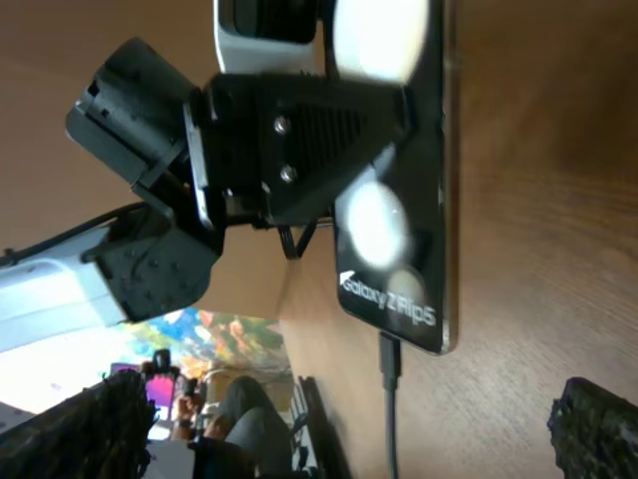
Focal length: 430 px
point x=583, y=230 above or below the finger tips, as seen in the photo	Above.
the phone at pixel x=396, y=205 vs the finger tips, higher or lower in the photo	Higher.
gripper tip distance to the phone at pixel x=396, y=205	9 centimetres.
